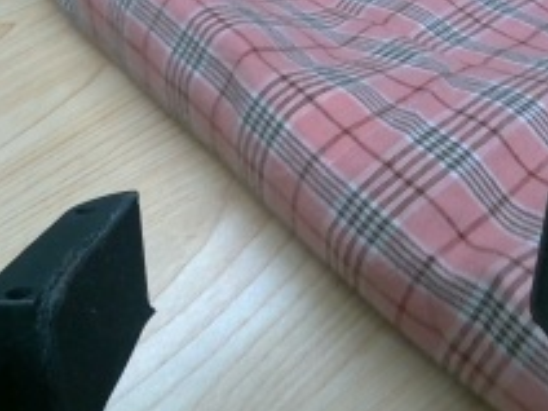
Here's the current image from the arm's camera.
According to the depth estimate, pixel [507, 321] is 13.4cm from the camera.
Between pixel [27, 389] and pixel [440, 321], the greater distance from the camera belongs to pixel [440, 321].
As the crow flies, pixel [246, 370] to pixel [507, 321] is 8.1cm.
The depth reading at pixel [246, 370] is 17.5cm.
